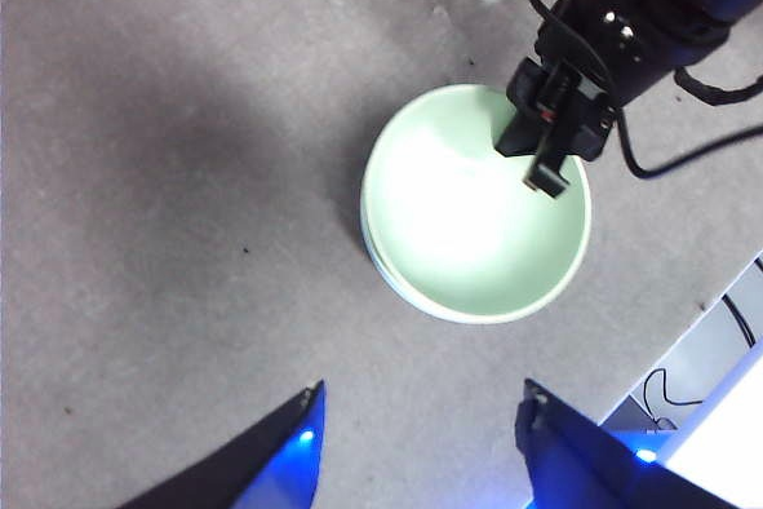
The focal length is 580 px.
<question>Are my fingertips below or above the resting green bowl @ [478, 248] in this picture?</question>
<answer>Below</answer>
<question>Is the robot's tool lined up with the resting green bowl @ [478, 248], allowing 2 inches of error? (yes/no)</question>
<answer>No</answer>
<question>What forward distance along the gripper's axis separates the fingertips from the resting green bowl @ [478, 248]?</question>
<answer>0.282 meters</answer>
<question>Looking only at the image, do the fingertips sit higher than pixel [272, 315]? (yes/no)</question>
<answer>No</answer>
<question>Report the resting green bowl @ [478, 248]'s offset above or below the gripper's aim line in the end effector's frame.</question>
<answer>Down by 0.051 meters</answer>
